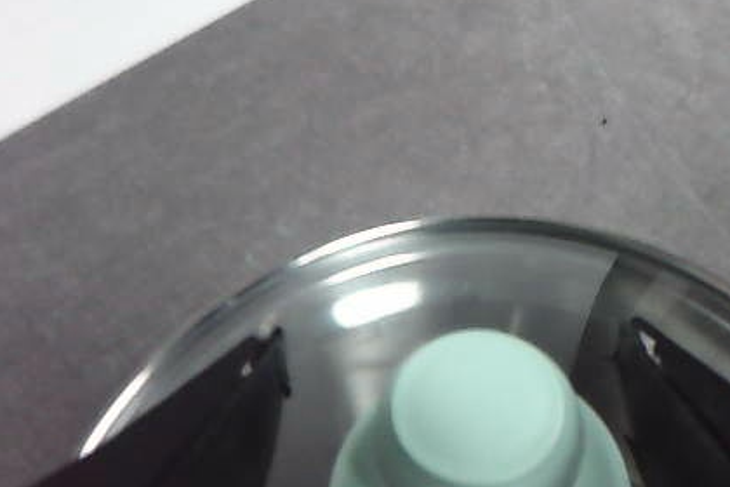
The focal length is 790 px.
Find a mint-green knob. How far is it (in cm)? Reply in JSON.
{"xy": [480, 468], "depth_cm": 11.2}
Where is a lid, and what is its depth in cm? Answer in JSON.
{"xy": [367, 296], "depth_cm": 20.1}
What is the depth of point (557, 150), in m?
0.44
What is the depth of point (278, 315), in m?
0.19
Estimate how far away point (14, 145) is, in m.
0.47
